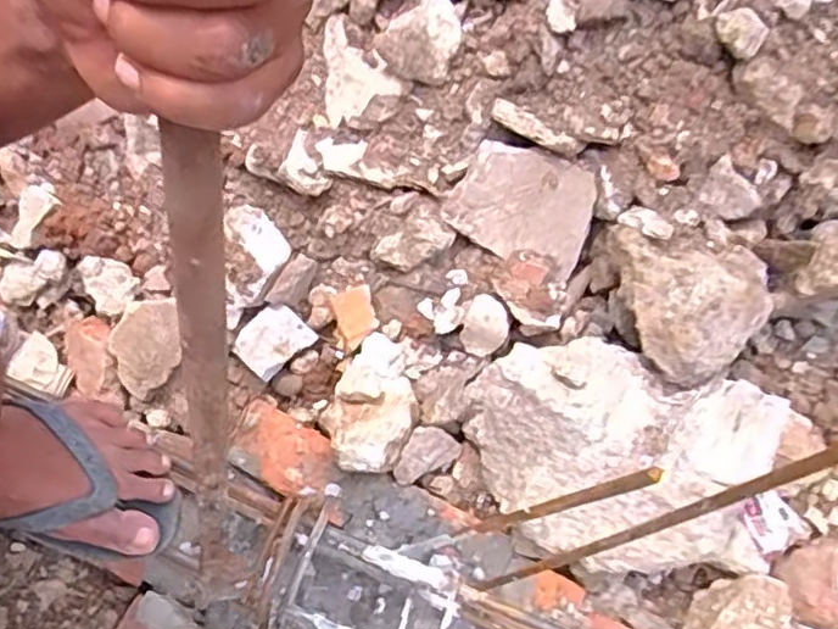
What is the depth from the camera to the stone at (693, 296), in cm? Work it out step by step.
Edges: (592, 281), (767, 281)
Actual size across the line of sight: about 16.1 cm
Apparent size = 767 - 592 = 175 px
Focal length: about 740 px
Distance = focal length * actual size / apparent size = 740 * 16.1 / 175 = 68.1 cm
